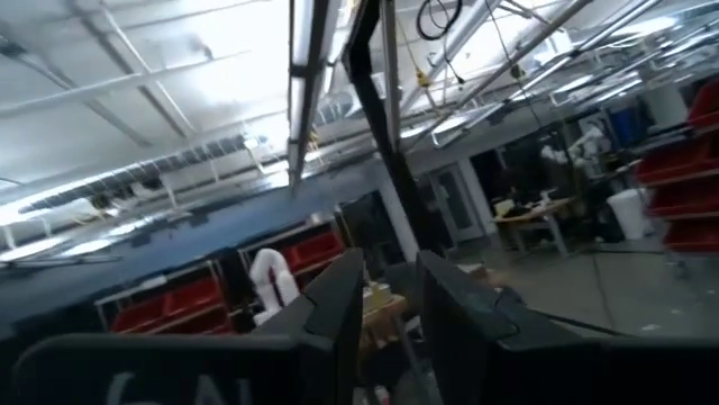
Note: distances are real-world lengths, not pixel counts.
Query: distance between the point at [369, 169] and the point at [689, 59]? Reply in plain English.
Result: About 4.24m, straight-line.
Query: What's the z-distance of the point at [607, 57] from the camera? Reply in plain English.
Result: Roughly 4.93m from the viewpoint.
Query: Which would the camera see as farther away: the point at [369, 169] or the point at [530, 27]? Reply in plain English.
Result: The point at [369, 169] is the farther one.
